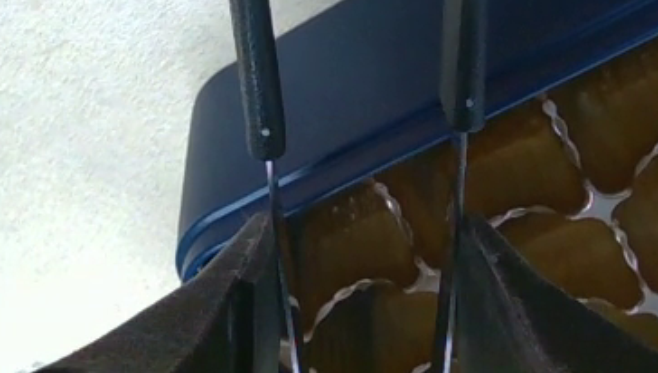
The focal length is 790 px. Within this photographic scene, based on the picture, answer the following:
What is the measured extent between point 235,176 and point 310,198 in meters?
0.022

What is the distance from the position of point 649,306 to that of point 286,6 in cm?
12.0

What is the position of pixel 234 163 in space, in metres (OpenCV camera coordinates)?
(-0.021, -0.005, 0.178)

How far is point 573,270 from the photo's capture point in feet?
0.686

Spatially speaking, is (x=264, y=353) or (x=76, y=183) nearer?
(x=264, y=353)

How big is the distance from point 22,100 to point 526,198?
133 millimetres

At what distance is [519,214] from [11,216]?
151 mm

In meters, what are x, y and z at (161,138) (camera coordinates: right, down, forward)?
(-0.046, -0.014, 0.223)

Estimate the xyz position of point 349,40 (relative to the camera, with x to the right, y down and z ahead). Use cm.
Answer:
(0.5, -3.4, 18.1)

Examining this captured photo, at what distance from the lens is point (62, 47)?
0.657ft

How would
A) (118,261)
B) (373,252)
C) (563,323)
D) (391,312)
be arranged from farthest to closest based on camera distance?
(118,261) > (391,312) > (373,252) > (563,323)

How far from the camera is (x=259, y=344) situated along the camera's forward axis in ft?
0.341

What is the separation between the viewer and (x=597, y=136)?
0.569ft

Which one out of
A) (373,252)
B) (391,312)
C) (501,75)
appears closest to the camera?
(501,75)

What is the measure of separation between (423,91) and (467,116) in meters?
0.023

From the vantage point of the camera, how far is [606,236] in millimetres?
198

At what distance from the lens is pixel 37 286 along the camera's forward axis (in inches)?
10.50

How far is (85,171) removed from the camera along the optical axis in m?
0.231

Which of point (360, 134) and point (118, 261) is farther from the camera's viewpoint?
point (118, 261)

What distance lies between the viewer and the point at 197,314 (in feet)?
0.312

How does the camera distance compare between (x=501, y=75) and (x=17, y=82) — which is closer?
(x=501, y=75)

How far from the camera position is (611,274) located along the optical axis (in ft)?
0.662

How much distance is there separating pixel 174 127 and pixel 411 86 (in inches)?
3.44
